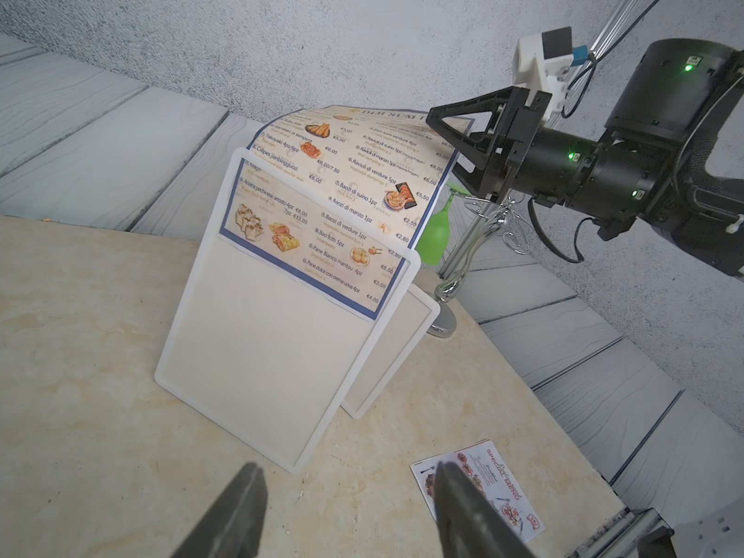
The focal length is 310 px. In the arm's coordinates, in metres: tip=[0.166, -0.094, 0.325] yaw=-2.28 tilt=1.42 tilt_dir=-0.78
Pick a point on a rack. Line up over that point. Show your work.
Rack: at (271, 362)
Going straight down, the gripper lands: below the image
Offset right in the image ≈ -0.005 m
Offset up in the image ≈ 0.203 m
Image right, in the arm's axes = (cos(yaw), sin(yaw)) = (cos(-2.28), sin(-2.28)) = (-0.651, -0.759)
Image up, in the arm's axes = (-sin(yaw), cos(yaw)) = (0.759, -0.651)
Move = offset right * image right + offset up * image up = -0.005 * (-0.651, -0.759) + 0.203 * (0.759, -0.651) = (0.157, -0.128) m
New position = tip + move = (0.166, -0.094) + (0.157, -0.128) = (0.323, -0.222) m
Length of the move = sqrt(0.157^2 + (-0.128)^2) = 0.203 m
Lined up to begin with (within 0.02 m)? 0.203 >= 0.02, so no
